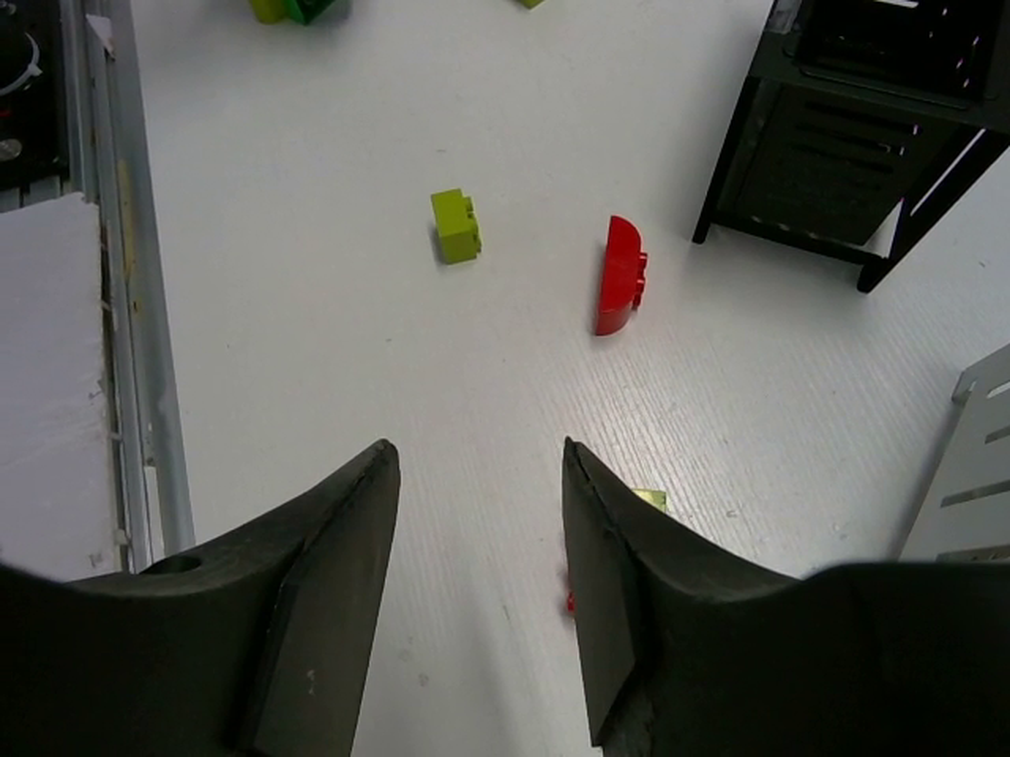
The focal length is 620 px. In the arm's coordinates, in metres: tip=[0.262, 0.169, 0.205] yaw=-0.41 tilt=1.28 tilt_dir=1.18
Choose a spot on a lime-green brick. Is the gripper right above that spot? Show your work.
Lime-green brick: pixel (458, 227)
Going straight down, the gripper lands at: (514, 557)
Error right in the image: about -0.032 m
Error up in the image: about 0.184 m
Image right, in the arm's axes = (cos(yaw), sin(yaw)) = (cos(-0.41), sin(-0.41)) = (0.917, -0.399)
Image up, in the arm's axes = (-sin(yaw), cos(yaw)) = (0.399, 0.917)
Move = error right * image right + error up * image up = -0.032 * (0.917, -0.399) + 0.184 * (0.399, 0.917) = (0.044, 0.181) m
Goal = tip + move = (0.262, 0.169) + (0.044, 0.181) = (0.306, 0.350) m
Distance to move = sqrt(0.044^2 + 0.181^2) = 0.186 m
Lined up (within 0.02 m)? 0.186 >= 0.02, so no
